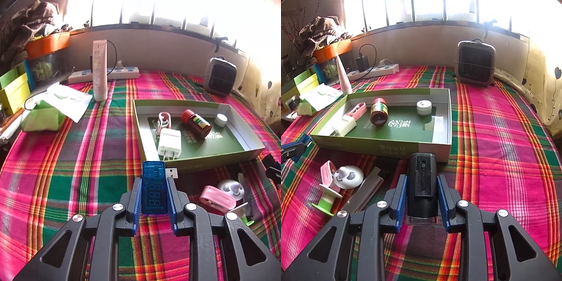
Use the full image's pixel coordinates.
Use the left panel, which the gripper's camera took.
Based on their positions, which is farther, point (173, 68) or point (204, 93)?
point (173, 68)

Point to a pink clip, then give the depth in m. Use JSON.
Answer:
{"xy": [164, 121], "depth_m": 0.240}

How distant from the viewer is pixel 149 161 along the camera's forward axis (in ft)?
0.415

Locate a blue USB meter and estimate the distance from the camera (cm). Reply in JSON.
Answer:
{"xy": [154, 188], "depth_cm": 11.2}

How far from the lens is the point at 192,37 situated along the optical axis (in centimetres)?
43.0

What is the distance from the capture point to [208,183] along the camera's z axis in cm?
16.3

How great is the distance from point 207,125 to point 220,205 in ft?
0.439

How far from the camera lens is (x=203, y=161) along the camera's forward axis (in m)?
0.158

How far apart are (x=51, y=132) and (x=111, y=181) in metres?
0.167

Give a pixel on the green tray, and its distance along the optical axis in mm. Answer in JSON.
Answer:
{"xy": [198, 166], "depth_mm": 165}

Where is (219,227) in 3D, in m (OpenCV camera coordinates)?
(0.045, 0.050, 0.055)

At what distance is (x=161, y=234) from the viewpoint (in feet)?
0.383

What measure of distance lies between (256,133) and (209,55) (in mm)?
437

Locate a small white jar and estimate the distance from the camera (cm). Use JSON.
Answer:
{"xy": [221, 120], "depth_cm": 24.7}

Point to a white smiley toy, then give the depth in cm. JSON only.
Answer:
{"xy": [232, 189], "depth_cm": 13.4}

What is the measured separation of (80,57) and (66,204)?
0.630 metres

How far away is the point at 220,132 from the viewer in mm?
246

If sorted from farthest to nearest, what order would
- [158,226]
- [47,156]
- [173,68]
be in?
[173,68], [47,156], [158,226]

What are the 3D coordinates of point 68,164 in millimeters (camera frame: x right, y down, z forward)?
(-107, 34, 176)

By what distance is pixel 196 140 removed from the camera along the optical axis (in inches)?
8.74

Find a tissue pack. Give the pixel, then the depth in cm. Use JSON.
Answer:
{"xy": [45, 116], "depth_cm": 19.6}

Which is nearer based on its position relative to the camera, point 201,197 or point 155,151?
point 201,197

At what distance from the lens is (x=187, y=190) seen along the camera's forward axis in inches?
6.17
